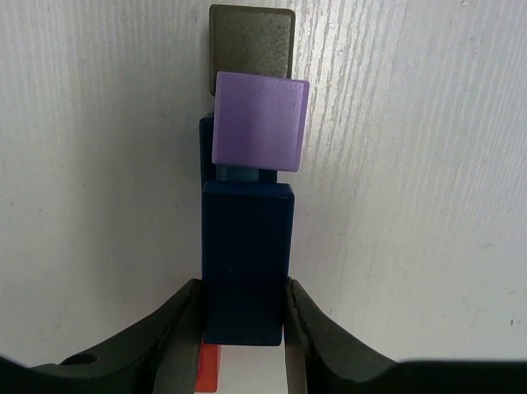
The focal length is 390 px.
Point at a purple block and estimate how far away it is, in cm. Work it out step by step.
Pixel: (259, 109)
Opposite edges: (254, 167), (263, 76)
Span in the image = √((263 - 254)² + (167 - 76)²) = 91 px
Physical span ≈ 2.9 cm
Distance = focal length × physical span / span in the image = 390 × 2.9 / 91 = 12.4 cm
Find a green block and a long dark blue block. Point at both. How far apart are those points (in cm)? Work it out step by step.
Green block: pixel (251, 37), depth ≈ 13.2 cm
Long dark blue block: pixel (246, 216), depth ≈ 12.8 cm
Difference across the image ≈ 6.1 cm
Depth difference = 13.2 - 12.8 = 0.4 cm
Straight-line distance = √(difference across the image² + depth difference²) = √(6.1² + 0.4²) = 6.1 cm
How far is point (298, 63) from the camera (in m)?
0.162
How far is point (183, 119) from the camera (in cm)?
16.9
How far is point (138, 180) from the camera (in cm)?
17.9
